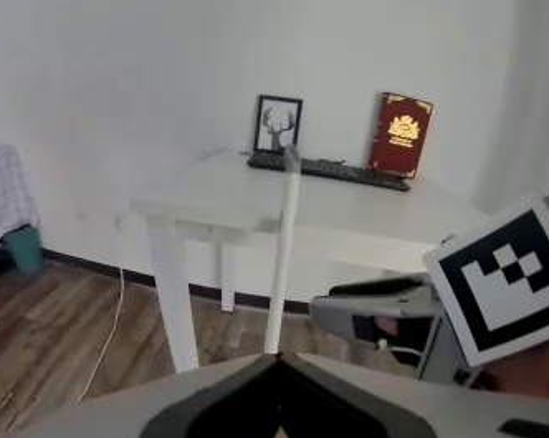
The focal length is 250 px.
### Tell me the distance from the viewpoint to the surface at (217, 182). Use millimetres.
Somewhere near 502 mm.

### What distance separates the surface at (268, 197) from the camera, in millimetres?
Somewhere near 453 mm.

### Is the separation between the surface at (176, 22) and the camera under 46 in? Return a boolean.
True

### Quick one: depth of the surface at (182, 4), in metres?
That's 0.691 m.

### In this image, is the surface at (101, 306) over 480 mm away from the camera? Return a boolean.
True

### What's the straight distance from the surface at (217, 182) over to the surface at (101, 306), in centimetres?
It's about 101.4 cm.

